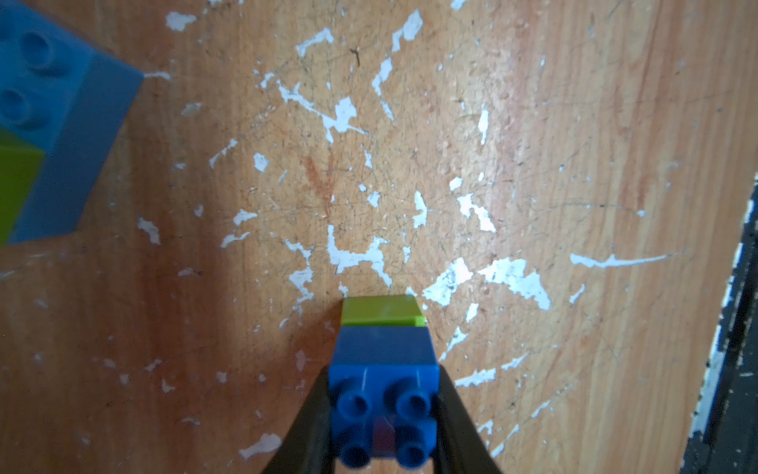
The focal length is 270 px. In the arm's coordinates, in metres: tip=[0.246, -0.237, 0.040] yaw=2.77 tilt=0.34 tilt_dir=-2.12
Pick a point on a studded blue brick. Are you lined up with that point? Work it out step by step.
Studded blue brick: at (383, 369)
Spot straight below the gripper: (383, 379)
Error right in the picture ≈ -0.001 m
Error up in the picture ≈ 0.017 m
Picture right, in the arm's axes = (cos(yaw), sin(yaw)) = (cos(2.77), sin(2.77)) = (-0.932, 0.363)
Picture up, in the arm's axes = (-sin(yaw), cos(yaw)) = (-0.363, -0.932)
Move = error right × picture right + error up × picture up = -0.001 × (-0.932, 0.363) + 0.017 × (-0.363, -0.932) = (-0.005, -0.016) m
Goal = tip + move = (0.246, -0.237) + (-0.005, -0.016) = (0.241, -0.253) m
Length of the move = √((-0.005)² + (-0.016)²) = 0.017 m
Lined up (within 0.02 m)? 0.017 < 0.02, so yes
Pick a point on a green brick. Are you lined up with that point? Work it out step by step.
Green brick: at (372, 316)
Spot straight below the gripper: (383, 379)
Error right in the picture ≈ -0.004 m
Error up in the picture ≈ 0.020 m
Picture right, in the arm's axes = (cos(yaw), sin(yaw)) = (cos(2.77), sin(2.77)) = (-0.932, 0.363)
Picture up, in the arm's axes = (-sin(yaw), cos(yaw)) = (-0.363, -0.932)
Move = error right × picture right + error up × picture up = -0.004 × (-0.932, 0.363) + 0.020 × (-0.363, -0.932) = (-0.004, -0.020) m
Goal = tip + move = (0.246, -0.237) + (-0.004, -0.020) = (0.242, -0.257) m
Length of the move = √((-0.004)² + (-0.020)²) = 0.02040 m
Lined up (within 0.02 m)? 0.02040 ≥ 0.02, so no
